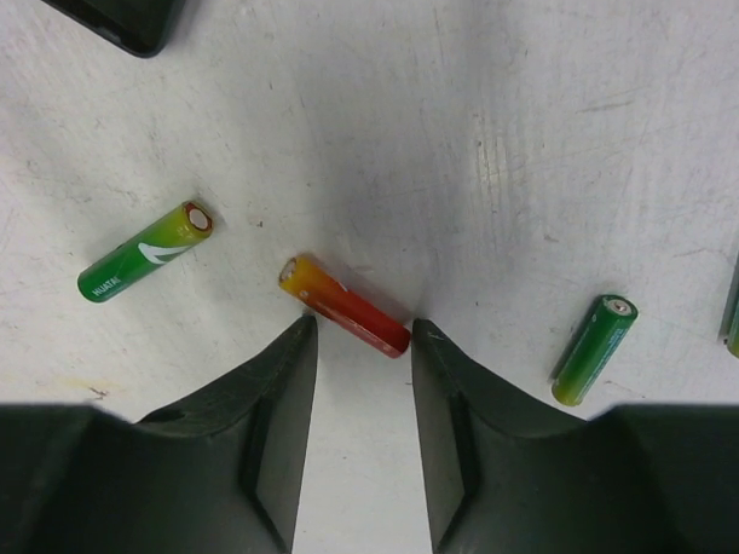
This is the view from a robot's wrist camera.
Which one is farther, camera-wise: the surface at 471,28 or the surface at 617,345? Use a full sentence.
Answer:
In terms of distance to the camera, between the surface at 471,28 and the surface at 617,345 the larger belongs to the surface at 617,345.
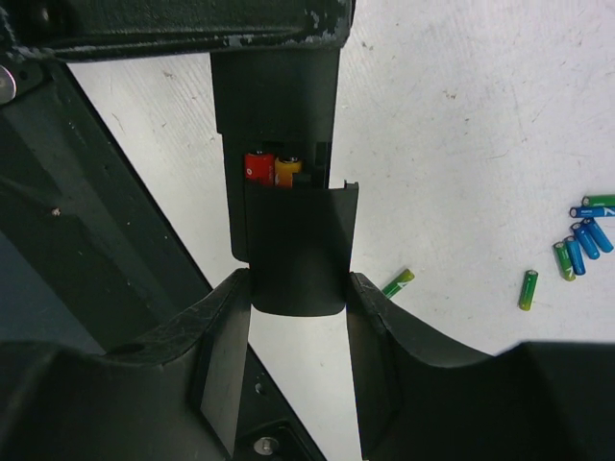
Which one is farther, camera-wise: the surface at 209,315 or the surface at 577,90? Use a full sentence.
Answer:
In terms of distance to the camera, between the surface at 209,315 and the surface at 577,90 the larger belongs to the surface at 577,90.
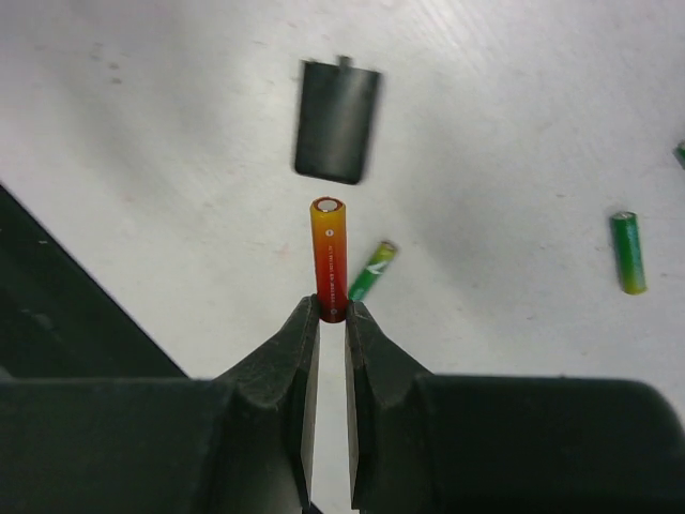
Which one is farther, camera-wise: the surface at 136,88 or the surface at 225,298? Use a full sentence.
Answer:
In terms of distance to the camera, between the surface at 136,88 and the surface at 225,298 the larger belongs to the surface at 225,298.
